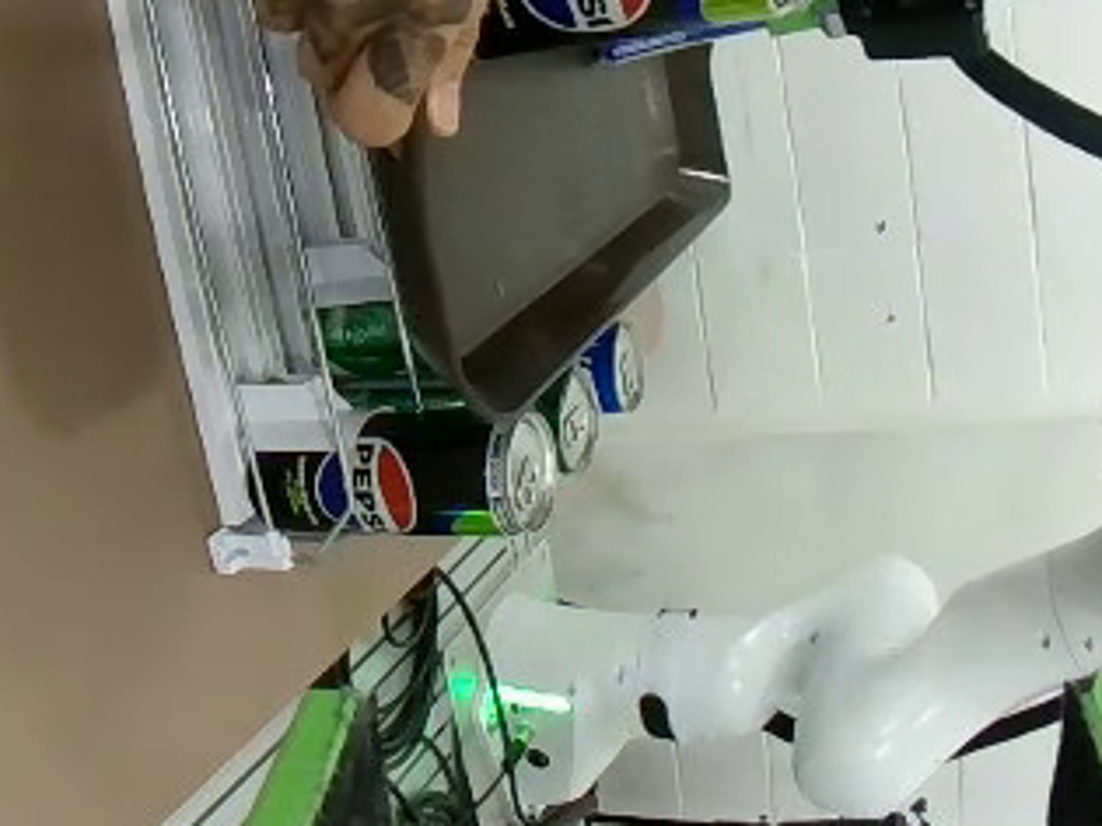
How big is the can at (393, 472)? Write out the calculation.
Physical span ≈ 13.6 cm
Opposite edges: (257, 472), (554, 472)
Span in the image = 554 − 257 = 297 px
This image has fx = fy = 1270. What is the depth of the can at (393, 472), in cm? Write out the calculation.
Distance = focal length × physical span / span in the image = 1270 × 13.6 / 297 = 58.2 cm
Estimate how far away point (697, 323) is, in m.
2.12
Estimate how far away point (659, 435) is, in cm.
218.8
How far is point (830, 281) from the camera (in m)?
2.01
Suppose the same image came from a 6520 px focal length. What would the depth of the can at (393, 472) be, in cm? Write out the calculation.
Distance = focal length × physical span / span in the image = 6520 × 13.6 / 297 = 298.6 cm
